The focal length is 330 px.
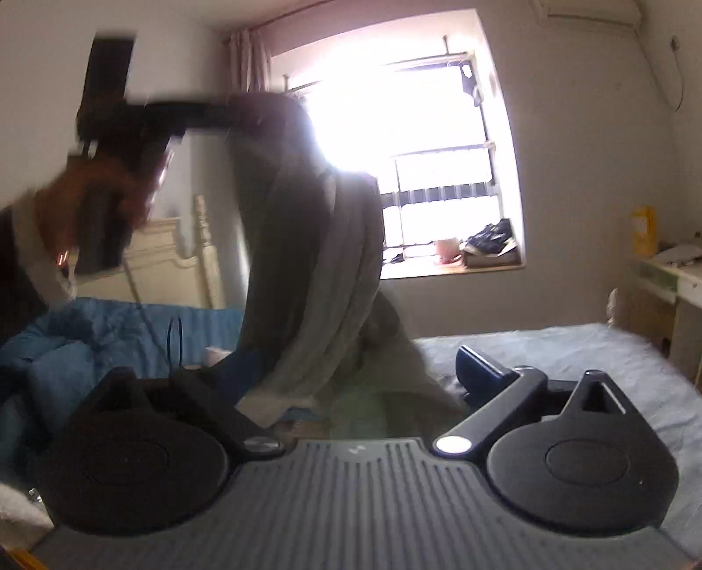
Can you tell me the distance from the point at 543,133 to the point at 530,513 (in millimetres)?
2210

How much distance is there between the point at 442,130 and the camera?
2353 mm

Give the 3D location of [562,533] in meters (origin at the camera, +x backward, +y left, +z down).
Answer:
(-0.033, -0.032, 0.039)

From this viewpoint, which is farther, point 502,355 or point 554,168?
point 554,168

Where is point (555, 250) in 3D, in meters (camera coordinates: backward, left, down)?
(-1.731, -1.216, -0.231)

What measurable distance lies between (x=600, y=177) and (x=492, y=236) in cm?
92.3

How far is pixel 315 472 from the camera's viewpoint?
52 millimetres

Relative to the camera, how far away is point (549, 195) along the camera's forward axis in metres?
1.70

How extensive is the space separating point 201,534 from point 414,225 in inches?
103.42

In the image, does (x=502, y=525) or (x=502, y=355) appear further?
(x=502, y=355)

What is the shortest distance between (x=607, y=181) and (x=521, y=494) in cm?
226.4

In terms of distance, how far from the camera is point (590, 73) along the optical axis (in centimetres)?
142.0

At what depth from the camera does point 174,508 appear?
0.126 ft

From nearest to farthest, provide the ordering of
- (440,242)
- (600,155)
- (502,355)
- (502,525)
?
(502,525) < (502,355) < (600,155) < (440,242)

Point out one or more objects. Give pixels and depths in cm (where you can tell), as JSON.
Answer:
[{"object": "window", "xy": [408, 145]}, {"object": "bed", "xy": [571, 351], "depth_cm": 99.3}]

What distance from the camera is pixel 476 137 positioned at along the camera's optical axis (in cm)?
228.8

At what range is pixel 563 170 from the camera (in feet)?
5.36

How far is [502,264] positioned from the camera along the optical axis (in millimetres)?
2036
